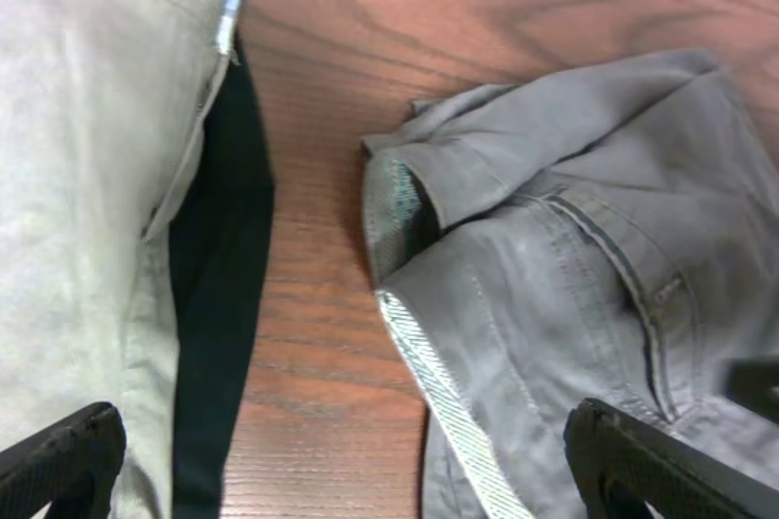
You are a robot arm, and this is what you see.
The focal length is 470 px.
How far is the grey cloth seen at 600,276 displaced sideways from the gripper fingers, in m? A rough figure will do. right: 0.11 metres
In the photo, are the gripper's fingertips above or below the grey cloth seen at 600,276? below
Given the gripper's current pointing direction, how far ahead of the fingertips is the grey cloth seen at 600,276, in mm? approx. 113 millimetres
